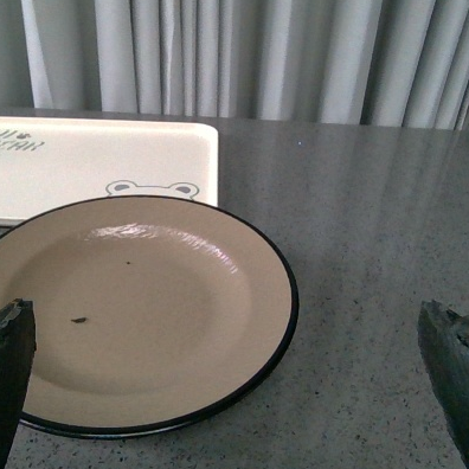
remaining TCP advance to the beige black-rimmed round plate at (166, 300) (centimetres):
18.8
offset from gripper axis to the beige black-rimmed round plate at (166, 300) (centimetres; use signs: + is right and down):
-1.7, 16.0
